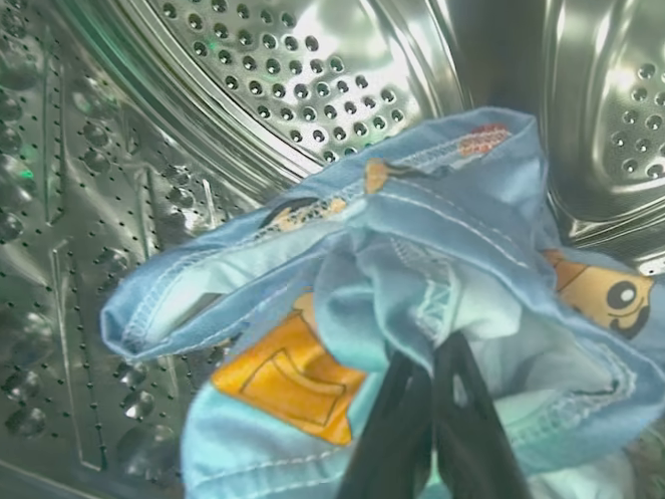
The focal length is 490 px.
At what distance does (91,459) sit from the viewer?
0.713 ft

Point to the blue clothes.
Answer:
(448, 237)

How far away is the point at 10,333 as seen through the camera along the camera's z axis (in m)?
0.230

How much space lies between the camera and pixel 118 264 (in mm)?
270

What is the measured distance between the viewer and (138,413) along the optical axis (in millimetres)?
232

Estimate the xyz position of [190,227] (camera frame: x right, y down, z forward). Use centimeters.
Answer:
(-7.9, -1.2, 30.6)

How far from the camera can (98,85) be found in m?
0.296

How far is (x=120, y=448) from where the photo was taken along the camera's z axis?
0.222 meters

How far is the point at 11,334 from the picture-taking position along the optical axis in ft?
0.755

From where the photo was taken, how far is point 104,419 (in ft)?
0.750

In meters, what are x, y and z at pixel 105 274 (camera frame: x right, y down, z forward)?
(-0.106, 0.012, 0.264)
